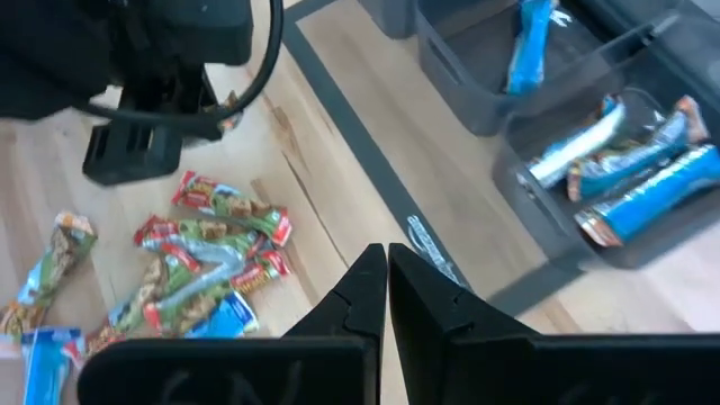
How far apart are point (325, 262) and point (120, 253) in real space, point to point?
210 mm

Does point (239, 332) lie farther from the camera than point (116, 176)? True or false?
True

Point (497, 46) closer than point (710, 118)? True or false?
False

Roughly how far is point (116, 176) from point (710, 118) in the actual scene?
466 mm

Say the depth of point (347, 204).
357 mm

